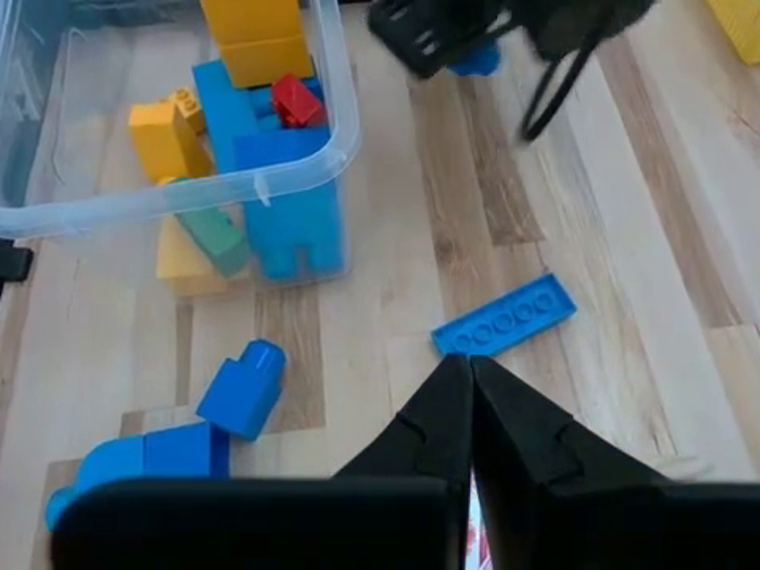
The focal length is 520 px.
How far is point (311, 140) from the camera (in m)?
0.346
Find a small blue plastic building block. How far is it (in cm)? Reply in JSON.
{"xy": [535, 307], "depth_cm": 35.4}
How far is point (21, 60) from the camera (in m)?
0.418
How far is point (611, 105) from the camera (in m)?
0.442
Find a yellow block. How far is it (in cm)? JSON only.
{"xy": [173, 155], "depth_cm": 36.7}
